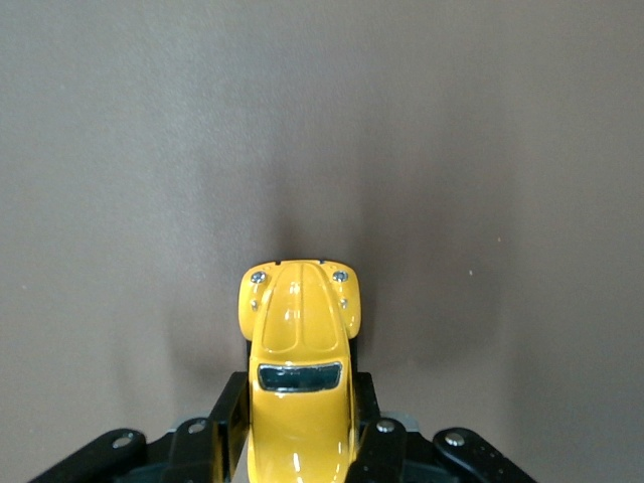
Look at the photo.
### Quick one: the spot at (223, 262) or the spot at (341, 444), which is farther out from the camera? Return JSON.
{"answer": "spot at (223, 262)"}

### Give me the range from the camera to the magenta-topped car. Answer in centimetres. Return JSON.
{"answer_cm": null}

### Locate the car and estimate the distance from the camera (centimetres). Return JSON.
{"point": [299, 377], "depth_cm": 13.4}

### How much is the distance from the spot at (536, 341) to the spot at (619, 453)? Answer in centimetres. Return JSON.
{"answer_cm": 7.1}

